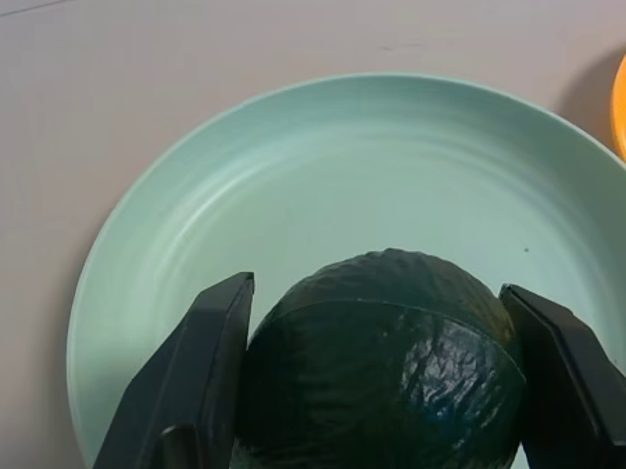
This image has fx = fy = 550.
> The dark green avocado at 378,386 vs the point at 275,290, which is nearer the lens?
The dark green avocado at 378,386
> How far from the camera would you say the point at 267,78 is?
Approx. 248 mm
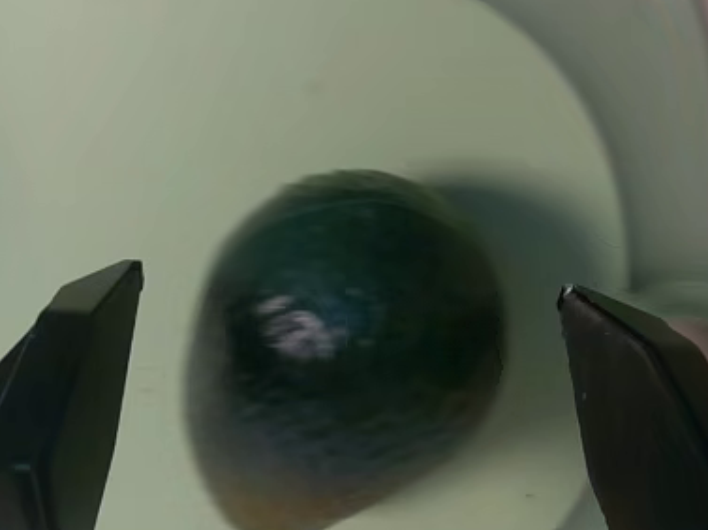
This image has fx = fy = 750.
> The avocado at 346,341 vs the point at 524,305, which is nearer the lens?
The avocado at 346,341
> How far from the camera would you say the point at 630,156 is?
Approx. 139 mm
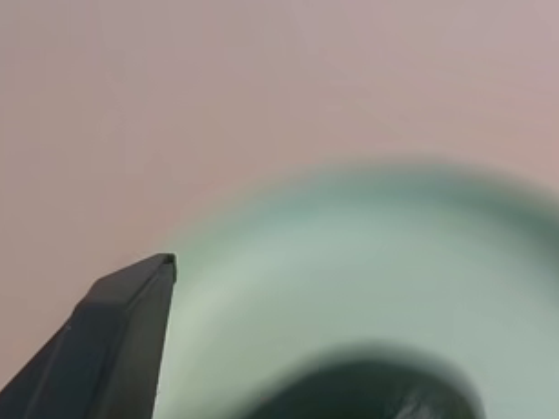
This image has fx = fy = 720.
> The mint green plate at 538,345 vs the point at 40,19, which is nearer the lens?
The mint green plate at 538,345
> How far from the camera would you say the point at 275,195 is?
Approx. 253 mm
